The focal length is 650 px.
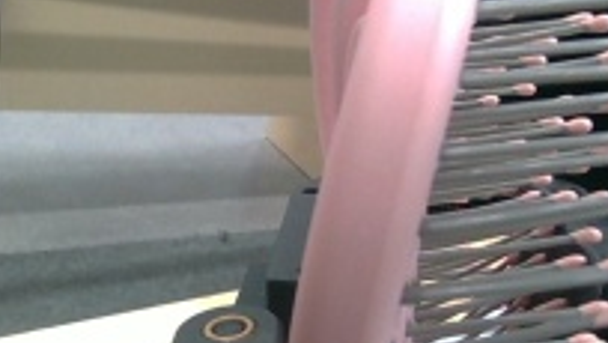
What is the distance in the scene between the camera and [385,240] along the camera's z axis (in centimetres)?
6.0

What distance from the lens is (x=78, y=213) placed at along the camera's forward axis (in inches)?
67.43

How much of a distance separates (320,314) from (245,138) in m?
2.275

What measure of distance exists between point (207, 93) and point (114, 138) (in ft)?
2.128

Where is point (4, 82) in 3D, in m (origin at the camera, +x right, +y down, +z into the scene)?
(-0.589, -0.174, 1.363)

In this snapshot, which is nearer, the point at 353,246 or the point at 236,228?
the point at 353,246

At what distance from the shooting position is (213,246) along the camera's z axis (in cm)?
170.0

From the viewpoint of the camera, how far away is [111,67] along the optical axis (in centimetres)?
145.6

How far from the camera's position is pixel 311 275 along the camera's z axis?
6.2 cm

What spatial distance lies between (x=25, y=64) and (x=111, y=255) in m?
0.476

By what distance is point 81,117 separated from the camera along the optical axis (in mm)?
2208

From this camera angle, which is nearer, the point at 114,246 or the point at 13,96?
the point at 13,96

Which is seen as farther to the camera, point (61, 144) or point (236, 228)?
point (61, 144)

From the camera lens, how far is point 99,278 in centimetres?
149.4

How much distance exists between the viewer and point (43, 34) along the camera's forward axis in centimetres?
135.9

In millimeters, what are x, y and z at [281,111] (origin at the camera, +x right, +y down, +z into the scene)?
(-54, -153, 1730)

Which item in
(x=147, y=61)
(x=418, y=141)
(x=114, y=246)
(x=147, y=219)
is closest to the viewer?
(x=418, y=141)

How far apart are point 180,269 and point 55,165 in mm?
573

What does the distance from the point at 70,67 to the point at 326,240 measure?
57.10 inches

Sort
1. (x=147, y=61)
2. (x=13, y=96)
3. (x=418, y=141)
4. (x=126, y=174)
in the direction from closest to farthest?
(x=418, y=141) → (x=13, y=96) → (x=147, y=61) → (x=126, y=174)

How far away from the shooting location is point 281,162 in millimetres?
2208

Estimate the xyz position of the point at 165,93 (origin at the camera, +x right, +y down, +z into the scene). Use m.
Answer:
(-0.313, -0.175, 1.544)

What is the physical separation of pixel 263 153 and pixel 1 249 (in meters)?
0.934
